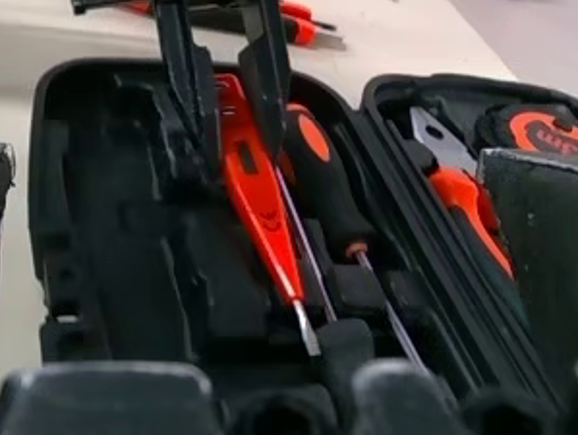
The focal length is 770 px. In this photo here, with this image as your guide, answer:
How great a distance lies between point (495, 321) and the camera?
274 millimetres

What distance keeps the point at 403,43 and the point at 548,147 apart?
137 mm

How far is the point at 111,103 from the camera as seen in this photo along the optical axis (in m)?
0.318

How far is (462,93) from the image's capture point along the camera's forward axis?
15.57 inches

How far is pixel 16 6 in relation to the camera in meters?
0.378

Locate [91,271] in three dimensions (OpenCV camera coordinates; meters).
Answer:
(-0.066, 0.018, 0.253)

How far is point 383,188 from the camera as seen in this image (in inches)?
12.41

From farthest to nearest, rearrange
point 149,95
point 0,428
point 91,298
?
1. point 149,95
2. point 91,298
3. point 0,428

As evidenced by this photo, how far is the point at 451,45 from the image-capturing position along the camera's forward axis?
492 mm

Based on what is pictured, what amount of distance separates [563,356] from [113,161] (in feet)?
0.777

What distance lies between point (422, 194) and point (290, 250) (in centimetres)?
6.9

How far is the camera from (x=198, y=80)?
27.7 centimetres

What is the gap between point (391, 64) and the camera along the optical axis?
45.1cm

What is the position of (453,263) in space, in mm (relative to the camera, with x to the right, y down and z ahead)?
(59, 16, 291)

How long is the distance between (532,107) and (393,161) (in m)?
0.111

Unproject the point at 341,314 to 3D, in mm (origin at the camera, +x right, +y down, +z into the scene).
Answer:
(17, 32, 265)

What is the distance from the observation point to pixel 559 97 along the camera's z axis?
412 mm

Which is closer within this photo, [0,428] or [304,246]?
[0,428]

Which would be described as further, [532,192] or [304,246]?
[304,246]

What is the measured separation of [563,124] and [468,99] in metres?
0.047

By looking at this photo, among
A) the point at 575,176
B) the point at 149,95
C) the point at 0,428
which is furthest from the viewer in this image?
the point at 149,95

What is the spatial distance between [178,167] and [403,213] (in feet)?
0.290

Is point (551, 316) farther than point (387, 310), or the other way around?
point (387, 310)
